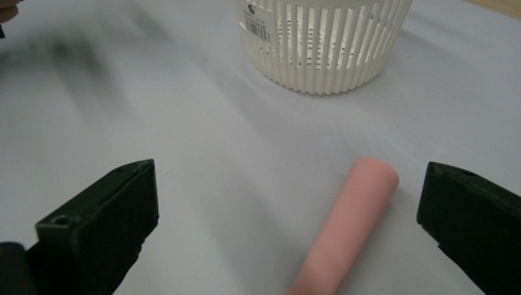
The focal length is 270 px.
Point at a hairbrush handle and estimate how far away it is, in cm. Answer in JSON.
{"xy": [348, 234], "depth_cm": 14.6}
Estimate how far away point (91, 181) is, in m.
0.213
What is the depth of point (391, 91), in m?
0.235
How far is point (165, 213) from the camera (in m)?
0.191
